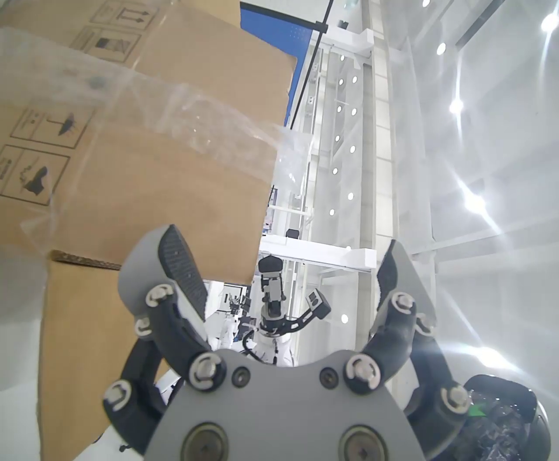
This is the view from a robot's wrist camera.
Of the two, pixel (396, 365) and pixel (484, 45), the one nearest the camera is pixel (396, 365).
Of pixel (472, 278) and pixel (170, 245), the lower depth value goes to pixel (170, 245).
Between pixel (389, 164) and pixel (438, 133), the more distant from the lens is pixel (389, 164).
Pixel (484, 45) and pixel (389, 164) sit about 10.5 feet from each other.
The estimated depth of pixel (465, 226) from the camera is 14.3 feet.
